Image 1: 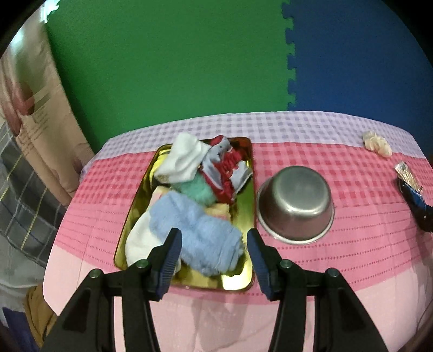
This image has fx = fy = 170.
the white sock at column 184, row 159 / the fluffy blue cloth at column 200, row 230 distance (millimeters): 89
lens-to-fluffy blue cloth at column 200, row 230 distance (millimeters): 169
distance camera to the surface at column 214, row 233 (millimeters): 168
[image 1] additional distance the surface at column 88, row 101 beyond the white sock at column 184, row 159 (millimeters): 226
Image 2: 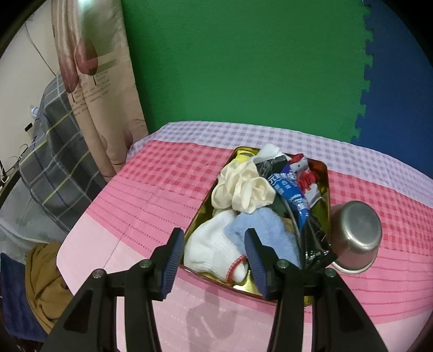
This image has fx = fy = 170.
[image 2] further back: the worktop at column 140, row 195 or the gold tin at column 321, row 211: worktop
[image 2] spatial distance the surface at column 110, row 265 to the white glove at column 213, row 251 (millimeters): 191
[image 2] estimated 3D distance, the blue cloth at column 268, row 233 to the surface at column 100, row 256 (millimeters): 291
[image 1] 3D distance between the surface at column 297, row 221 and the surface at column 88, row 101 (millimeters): 723
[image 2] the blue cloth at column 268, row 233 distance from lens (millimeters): 160
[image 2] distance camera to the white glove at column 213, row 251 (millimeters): 198
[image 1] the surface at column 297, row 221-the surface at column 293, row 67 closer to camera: surface at column 297, row 221
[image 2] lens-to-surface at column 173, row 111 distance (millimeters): 574
